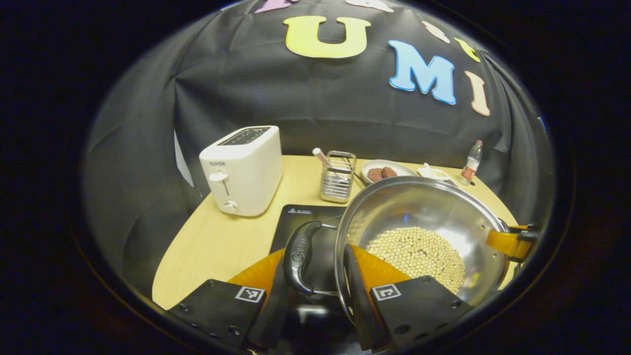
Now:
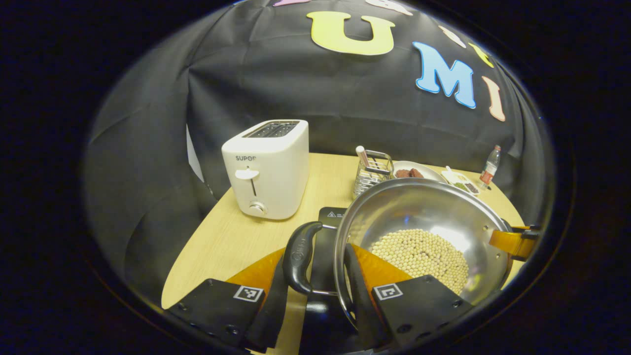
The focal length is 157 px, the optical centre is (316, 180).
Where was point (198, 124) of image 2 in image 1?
[185, 131]
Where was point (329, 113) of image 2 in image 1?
[303, 117]
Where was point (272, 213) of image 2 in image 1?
[244, 211]
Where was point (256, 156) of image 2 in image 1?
[225, 162]
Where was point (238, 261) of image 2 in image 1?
[216, 252]
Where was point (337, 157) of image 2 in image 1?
[312, 158]
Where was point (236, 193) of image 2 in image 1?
[214, 193]
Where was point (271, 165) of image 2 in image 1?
[238, 169]
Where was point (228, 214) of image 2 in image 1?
[209, 213]
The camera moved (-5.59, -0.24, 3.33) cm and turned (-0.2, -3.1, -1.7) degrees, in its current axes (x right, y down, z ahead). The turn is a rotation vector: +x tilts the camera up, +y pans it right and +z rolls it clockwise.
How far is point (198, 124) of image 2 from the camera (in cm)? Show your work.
Match in image 1: (185, 131)
Lens distortion: too large to triangulate
Depth ≈ 50.0 cm
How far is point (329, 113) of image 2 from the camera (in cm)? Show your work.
Match in image 1: (303, 117)
Lens distortion: too large to triangulate
Depth ≈ 50.2 cm
